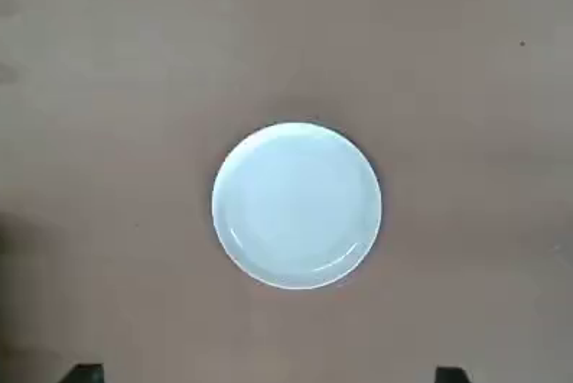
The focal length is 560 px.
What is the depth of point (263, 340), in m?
0.665
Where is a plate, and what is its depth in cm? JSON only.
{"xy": [295, 200], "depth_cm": 62.1}
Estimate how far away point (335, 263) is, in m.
0.629
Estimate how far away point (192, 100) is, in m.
0.618
